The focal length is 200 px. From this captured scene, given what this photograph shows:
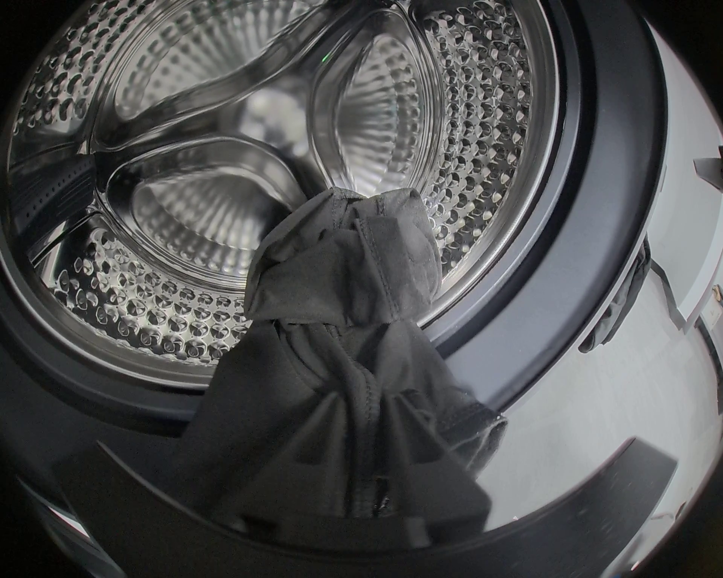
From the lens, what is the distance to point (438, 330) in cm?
13.0

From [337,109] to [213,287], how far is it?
11.73 inches

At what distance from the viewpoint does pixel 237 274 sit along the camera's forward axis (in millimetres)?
275

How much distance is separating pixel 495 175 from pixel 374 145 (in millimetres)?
169

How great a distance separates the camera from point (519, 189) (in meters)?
0.114

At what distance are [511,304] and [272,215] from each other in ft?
0.916

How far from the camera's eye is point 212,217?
0.217 meters

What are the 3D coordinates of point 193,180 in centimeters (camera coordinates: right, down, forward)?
(-20.7, -13.3, 17.5)

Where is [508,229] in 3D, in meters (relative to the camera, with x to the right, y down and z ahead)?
(0.111, -0.044, 0.122)

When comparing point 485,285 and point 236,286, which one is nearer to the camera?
point 485,285

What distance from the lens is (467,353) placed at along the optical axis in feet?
0.370

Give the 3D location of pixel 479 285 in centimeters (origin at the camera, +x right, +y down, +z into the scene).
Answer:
(8.7, -0.2, 13.1)

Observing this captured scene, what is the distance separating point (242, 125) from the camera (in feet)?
0.526

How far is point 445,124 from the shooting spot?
0.227m

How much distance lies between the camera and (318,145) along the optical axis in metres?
0.205

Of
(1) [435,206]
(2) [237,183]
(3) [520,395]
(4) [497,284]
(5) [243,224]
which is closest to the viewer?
(3) [520,395]

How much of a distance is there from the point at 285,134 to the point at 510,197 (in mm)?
243

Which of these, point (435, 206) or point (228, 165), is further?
point (435, 206)

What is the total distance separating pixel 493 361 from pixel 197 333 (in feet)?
0.944

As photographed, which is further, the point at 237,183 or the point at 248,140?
the point at 237,183

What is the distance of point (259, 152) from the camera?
0.184 m

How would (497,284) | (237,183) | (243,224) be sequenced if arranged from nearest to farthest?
(497,284) → (237,183) → (243,224)

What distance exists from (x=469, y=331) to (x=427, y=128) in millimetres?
304
